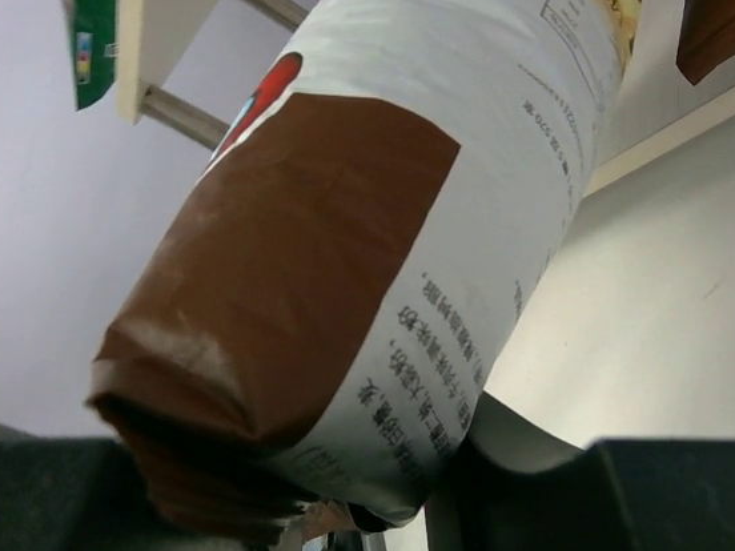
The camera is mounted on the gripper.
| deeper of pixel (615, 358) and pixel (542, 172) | Pixel (615, 358). |
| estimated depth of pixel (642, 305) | 31.1 cm. |
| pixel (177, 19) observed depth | 38.3 cm. |
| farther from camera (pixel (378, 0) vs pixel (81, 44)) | Pixel (81, 44). |
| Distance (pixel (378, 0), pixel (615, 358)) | 28.0 cm. |
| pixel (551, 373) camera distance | 35.6 cm. |
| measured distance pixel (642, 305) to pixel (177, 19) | 37.5 cm. |
